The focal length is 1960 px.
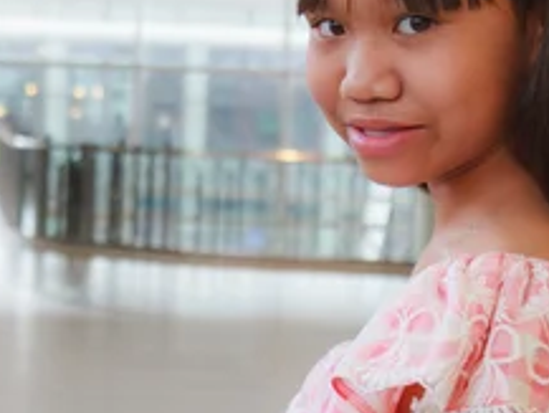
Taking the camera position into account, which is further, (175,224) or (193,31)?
(193,31)

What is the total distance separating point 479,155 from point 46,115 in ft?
101

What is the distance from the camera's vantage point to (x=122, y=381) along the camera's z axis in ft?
32.5

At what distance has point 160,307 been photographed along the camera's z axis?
46.0 feet

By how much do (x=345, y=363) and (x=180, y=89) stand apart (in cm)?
3079

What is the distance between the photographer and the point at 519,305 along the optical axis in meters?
1.23

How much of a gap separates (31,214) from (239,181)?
90.1 inches

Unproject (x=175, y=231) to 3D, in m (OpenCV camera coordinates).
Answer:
(-1.01, 0.26, 20.02)

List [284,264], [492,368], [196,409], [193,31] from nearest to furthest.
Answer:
[492,368] < [196,409] < [284,264] < [193,31]

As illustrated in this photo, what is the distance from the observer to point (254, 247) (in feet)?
65.7

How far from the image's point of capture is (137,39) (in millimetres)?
31699

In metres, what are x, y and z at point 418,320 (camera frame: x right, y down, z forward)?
(0.09, 0.07, 1.23)

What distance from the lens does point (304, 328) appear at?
13082mm

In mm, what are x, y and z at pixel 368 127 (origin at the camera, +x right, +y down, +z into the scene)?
(62, -52, 1302)

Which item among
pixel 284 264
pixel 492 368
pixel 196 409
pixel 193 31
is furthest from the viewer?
pixel 193 31

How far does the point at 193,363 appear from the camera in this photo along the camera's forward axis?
10.8 metres

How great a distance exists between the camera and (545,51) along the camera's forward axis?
51.0 inches

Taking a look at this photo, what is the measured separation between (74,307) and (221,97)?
1853cm

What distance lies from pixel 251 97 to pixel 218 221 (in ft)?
39.0

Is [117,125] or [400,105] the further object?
[117,125]

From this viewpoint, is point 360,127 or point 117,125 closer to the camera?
point 360,127

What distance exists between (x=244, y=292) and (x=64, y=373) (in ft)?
18.4

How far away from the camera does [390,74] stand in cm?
128
